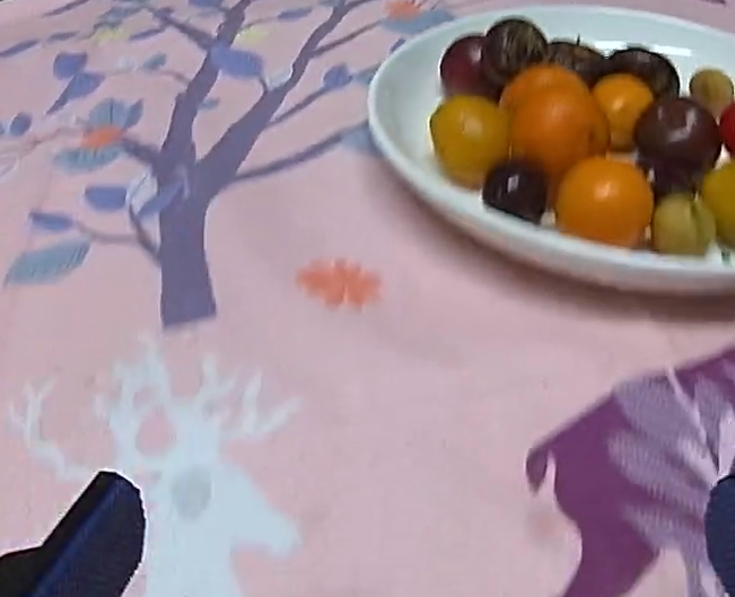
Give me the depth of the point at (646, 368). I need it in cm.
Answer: I'd estimate 22.2 centimeters.
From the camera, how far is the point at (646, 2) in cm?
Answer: Maybe 48.1 centimeters.
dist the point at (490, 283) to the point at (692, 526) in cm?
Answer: The distance is about 12.0 centimeters.
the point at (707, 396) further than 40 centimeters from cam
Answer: nope
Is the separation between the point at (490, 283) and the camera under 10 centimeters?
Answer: nope
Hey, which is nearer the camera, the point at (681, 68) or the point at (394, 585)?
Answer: It's the point at (394, 585).
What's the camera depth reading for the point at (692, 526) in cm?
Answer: Estimated at 18.2 centimeters.
